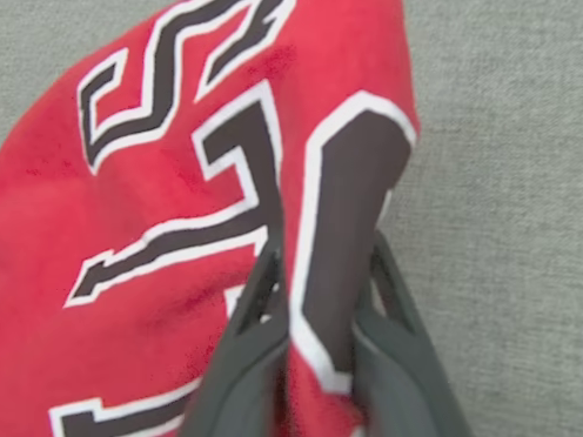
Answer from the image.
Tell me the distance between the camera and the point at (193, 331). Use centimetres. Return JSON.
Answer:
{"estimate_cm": 10.8}
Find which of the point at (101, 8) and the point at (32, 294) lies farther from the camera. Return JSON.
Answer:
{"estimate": "point at (101, 8)"}
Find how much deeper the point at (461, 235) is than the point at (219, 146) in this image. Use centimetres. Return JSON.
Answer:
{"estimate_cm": 5.7}
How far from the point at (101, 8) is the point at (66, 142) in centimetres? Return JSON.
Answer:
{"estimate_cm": 14.1}
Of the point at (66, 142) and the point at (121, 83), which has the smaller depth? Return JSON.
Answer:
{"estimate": "point at (121, 83)"}
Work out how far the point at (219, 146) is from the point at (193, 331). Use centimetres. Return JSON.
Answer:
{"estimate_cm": 3.4}
